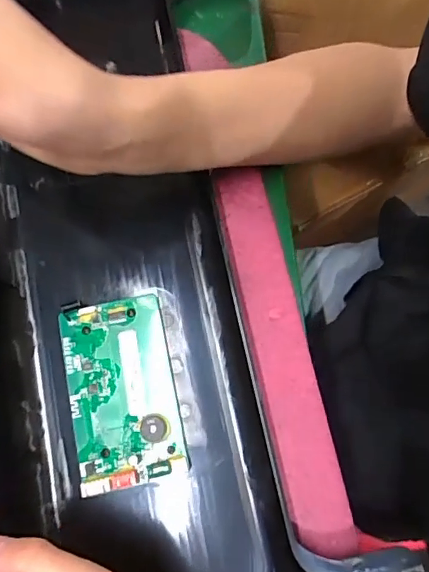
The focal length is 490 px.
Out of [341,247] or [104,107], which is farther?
[341,247]

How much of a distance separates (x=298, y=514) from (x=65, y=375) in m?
0.16

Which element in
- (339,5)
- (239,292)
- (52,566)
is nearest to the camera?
(52,566)

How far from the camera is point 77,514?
279 millimetres

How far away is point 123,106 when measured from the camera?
0.745 ft

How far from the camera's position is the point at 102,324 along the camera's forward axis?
301 millimetres

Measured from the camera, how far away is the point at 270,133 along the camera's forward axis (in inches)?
11.23

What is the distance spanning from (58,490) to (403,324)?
0.30 metres

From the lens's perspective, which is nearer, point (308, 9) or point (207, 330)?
point (207, 330)

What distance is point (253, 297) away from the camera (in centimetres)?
30.8

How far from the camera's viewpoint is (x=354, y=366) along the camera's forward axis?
45.3 centimetres

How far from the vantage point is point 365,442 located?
0.42 metres

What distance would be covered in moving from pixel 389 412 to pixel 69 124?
34.5 centimetres

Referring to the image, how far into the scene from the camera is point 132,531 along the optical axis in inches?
11.01

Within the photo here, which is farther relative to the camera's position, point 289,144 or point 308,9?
point 308,9

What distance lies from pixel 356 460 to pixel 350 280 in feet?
0.61

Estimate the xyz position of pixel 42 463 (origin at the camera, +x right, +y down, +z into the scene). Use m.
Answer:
(-0.097, 0.102, 0.289)

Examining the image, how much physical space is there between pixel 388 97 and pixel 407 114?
0.02 meters

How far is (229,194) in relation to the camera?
1.067ft

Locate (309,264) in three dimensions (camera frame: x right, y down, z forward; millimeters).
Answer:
(114, -24, 574)

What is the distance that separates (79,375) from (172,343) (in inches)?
2.25

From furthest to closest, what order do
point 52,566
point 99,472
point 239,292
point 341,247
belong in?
point 341,247 > point 239,292 > point 99,472 > point 52,566

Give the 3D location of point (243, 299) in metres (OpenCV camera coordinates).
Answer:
(0.019, 0.009, 0.310)
